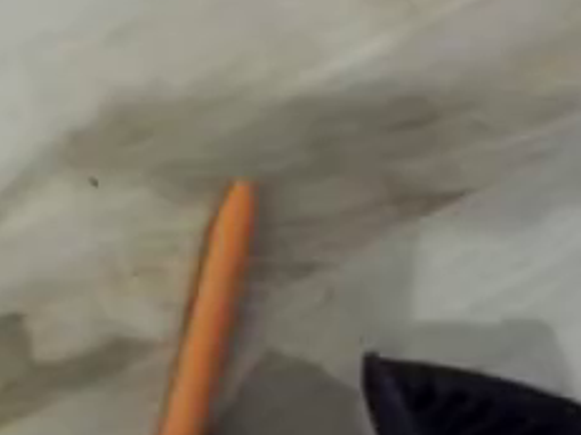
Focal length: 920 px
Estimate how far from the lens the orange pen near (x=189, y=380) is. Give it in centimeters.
24.5 centimeters.
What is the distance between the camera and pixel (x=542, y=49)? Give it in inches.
10.7 inches.
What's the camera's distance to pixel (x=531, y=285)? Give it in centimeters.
26.3 centimeters.
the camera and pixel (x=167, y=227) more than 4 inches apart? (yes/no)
Yes.
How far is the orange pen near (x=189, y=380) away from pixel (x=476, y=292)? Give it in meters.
0.082 meters.
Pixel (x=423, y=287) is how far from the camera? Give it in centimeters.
26.1 centimeters.
